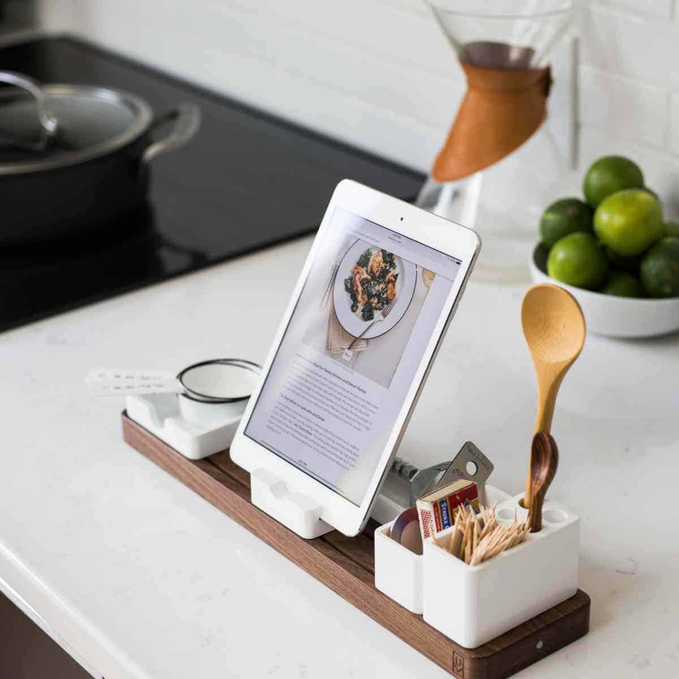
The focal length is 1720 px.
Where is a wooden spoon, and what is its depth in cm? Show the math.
Position in the image: (551, 346)
Opposite edges: (527, 505), (555, 285)
Span in the image = √((555 − 527)² + (505 − 285)²) = 222 px
True span ≈ 13.8 cm
Depth = focal length × true span ÷ span in the image = 1720 × 13.8 ÷ 222 = 106.9 cm
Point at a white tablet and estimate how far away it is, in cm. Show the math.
Position in the image: (356, 351)
Opposite edges: (301, 492), (407, 204)
Span in the image = √((407 − 301)² + (492 − 204)²) = 307 px
True span ≈ 19.8 cm
Depth = focal length × true span ÷ span in the image = 1720 × 19.8 ÷ 307 = 110.9 cm
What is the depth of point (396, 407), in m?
1.078
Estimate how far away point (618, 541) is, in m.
1.130
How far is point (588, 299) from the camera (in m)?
1.369
